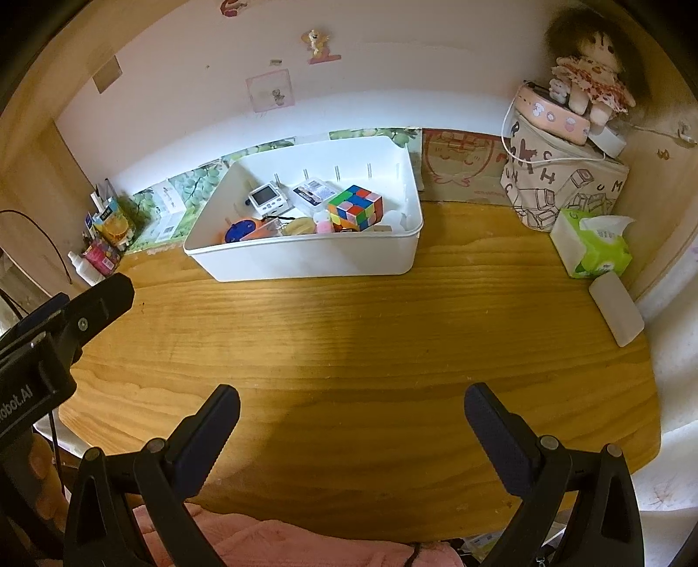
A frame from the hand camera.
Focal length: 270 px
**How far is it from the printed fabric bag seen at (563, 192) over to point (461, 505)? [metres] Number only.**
0.429

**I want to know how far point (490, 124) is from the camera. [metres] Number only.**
0.335

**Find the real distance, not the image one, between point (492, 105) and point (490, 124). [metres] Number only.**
0.038

